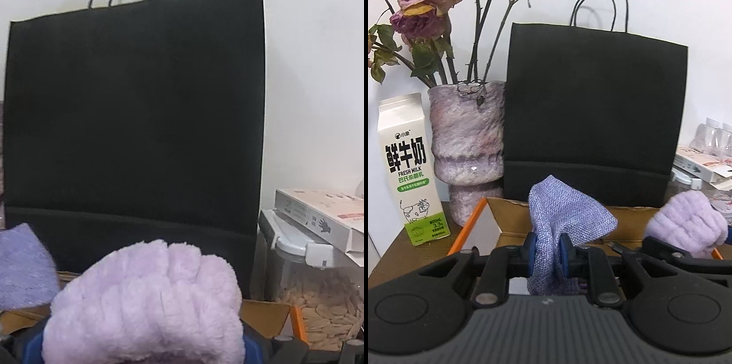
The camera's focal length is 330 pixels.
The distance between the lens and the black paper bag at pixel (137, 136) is 27.1 cm.
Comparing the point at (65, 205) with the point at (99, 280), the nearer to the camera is the point at (99, 280).
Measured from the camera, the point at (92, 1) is 35.6 cm away.
